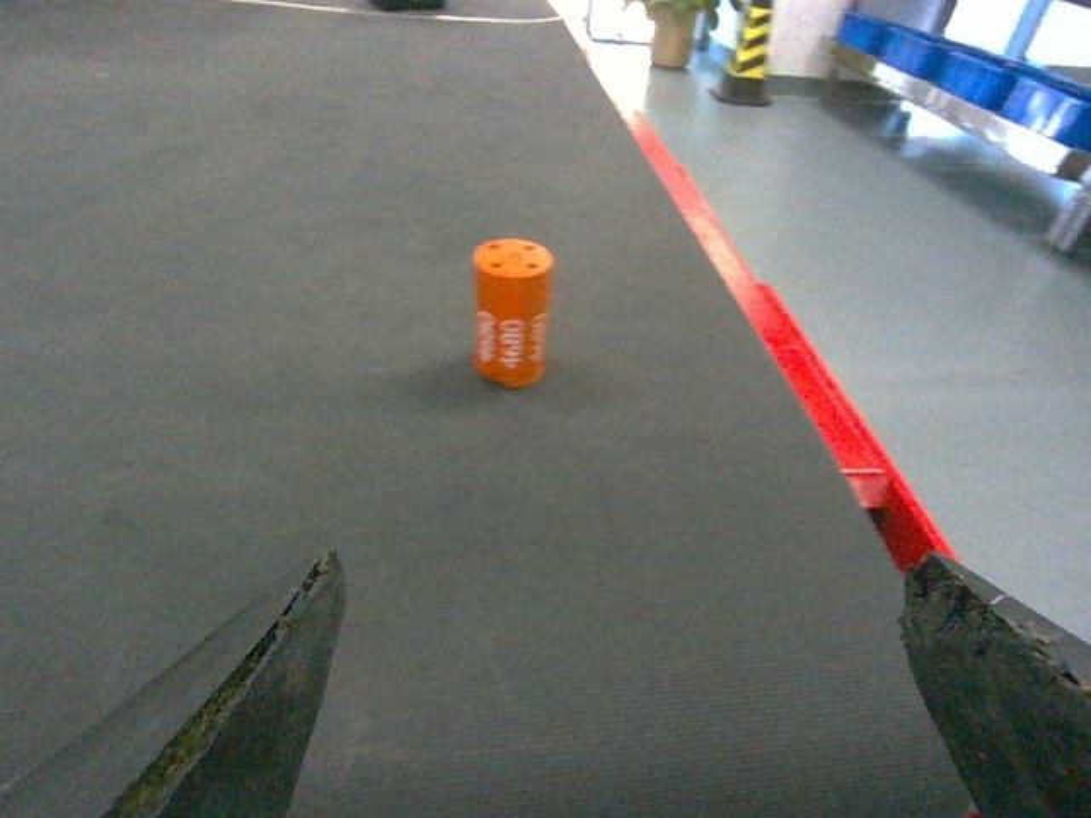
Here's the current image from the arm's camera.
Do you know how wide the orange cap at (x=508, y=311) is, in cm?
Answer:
4 cm.
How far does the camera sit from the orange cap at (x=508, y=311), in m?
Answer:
0.40 m.
